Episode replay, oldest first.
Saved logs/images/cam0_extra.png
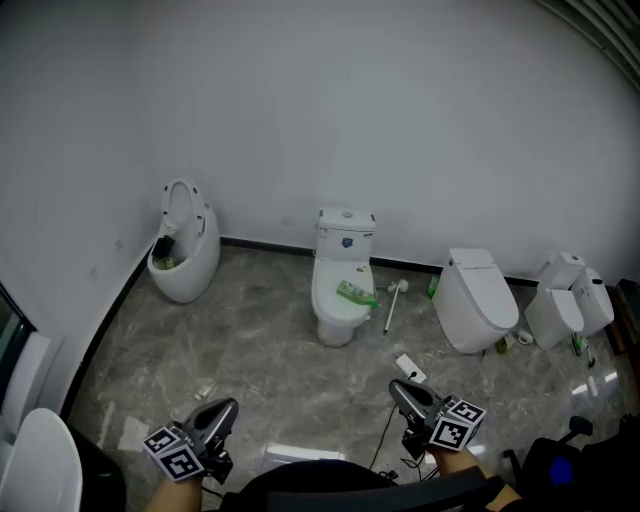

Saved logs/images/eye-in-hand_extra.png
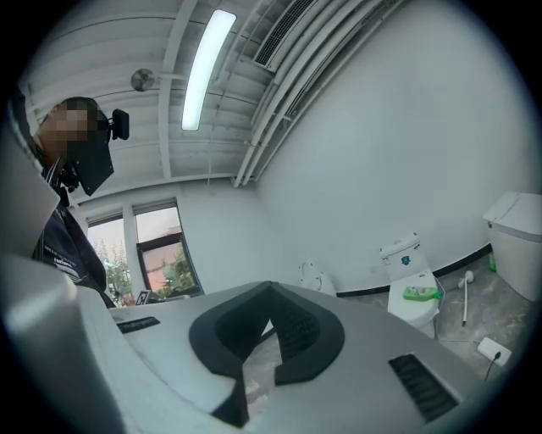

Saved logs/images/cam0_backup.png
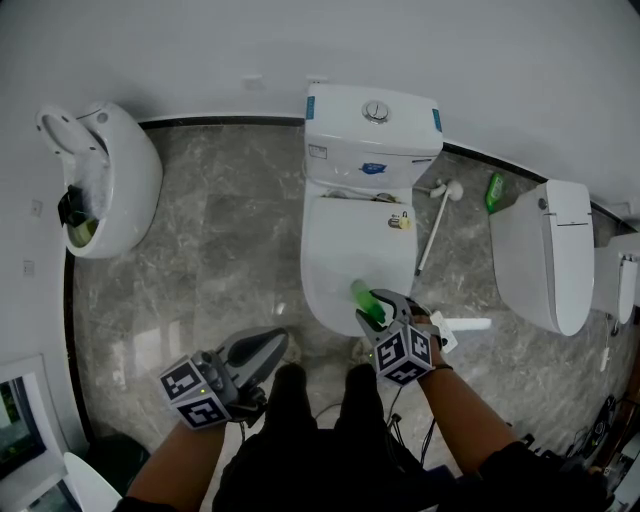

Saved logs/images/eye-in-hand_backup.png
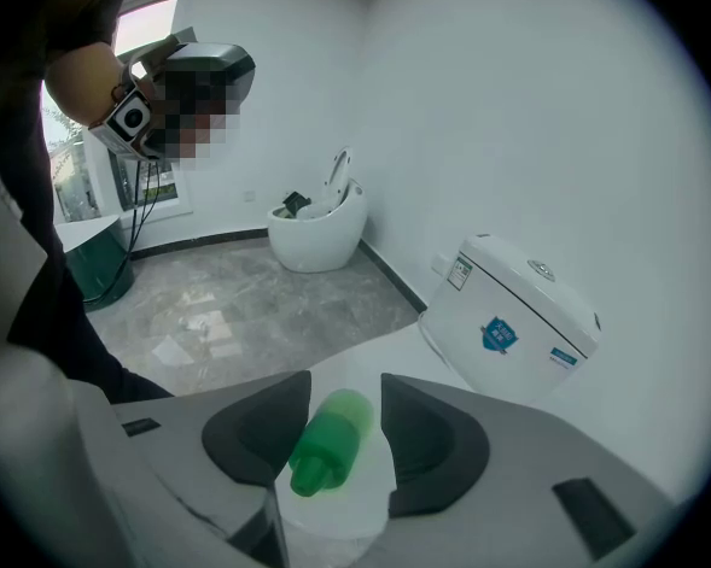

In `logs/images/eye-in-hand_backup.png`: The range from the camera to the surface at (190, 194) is 1.3 m.
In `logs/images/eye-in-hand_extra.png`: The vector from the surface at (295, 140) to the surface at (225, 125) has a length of 1.4 m.
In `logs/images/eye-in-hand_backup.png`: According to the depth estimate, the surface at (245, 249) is 1.7 m from the camera.
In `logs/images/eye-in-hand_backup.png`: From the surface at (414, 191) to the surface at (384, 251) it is 0.6 m.
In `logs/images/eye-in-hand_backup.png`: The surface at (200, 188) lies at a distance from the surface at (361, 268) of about 1.8 m.
